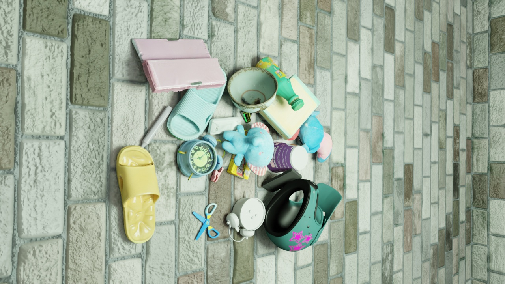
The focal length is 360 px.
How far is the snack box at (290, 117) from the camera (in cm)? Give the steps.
Edges: (307, 87), (272, 127)
Actual size across the line of sight ~ 18.5 cm
Size in the image = sqrt((307 - 272)**2 + (127 - 87)**2) = 53 px
Depth = focal length * actual size / size in the image = 360 * 18.5 / 53 = 125.7 cm
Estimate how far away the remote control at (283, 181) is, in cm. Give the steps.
Edges: (264, 188), (298, 172)
Actual size across the line of sight ~ 12.7 cm
Size in the image = sqrt((298 - 264)**2 + (188 - 172)**2) = 38 px
Depth = focal length * actual size / size in the image = 360 * 12.7 / 38 = 120.3 cm
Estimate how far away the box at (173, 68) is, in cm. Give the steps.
Edges: (132, 39), (225, 82)
Actual size across the line of sight ~ 28.8 cm
Size in the image = sqrt((225 - 132)**2 + (82 - 39)**2) = 102 px
Depth = focal length * actual size / size in the image = 360 * 28.8 / 102 = 101.6 cm
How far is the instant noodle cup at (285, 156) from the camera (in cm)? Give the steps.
Edges: (270, 161), (308, 160)
Actual size across the line of sight ~ 13.2 cm
Size in the image = sqrt((308 - 270)**2 + (161 - 160)**2) = 38 px
Depth = focal length * actual size / size in the image = 360 * 13.2 / 38 = 125.1 cm
